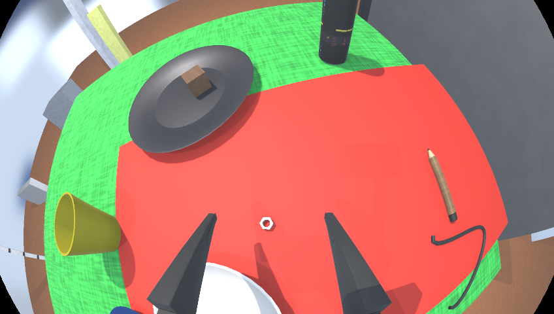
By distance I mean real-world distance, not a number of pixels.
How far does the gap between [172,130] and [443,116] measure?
0.463m

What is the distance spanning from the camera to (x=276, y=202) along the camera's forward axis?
0.682 feet

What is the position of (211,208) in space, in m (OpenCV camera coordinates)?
(-0.078, 0.062, 0.210)

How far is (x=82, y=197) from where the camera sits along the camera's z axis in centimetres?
22.8

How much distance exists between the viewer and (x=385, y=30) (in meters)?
0.466

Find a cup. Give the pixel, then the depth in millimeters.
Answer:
(88, 226), 136 millimeters

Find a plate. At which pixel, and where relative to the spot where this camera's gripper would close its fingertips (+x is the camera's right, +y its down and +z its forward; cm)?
(178, 110), offset (-15.7, -12.5, 13.1)

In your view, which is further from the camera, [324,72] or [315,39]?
[315,39]

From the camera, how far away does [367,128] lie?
238mm

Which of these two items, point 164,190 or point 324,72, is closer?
point 164,190

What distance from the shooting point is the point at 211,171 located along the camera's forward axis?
230mm

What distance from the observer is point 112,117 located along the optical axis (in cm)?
30.4

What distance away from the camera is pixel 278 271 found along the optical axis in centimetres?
17.6

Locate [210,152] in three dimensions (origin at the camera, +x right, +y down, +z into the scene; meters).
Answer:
(-0.090, -0.007, 0.241)

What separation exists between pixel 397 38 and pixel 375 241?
0.605 meters

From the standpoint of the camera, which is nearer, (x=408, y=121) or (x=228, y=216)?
(x=228, y=216)

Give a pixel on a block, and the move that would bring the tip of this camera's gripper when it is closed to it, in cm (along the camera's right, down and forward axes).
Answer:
(196, 80), offset (-12.1, -16.7, 11.5)

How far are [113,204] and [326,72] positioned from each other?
0.425m

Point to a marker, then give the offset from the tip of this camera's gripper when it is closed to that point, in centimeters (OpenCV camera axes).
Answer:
(443, 186), offset (23.3, -0.7, 3.9)

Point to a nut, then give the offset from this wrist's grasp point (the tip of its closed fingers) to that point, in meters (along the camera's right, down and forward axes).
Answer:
[262, 221], offset (-0.010, 0.022, 0.050)

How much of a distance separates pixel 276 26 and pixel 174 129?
0.330m

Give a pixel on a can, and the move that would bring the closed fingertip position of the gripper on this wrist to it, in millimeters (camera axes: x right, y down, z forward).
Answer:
(336, 30), offset (96, -239, 85)

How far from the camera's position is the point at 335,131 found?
9.42 inches
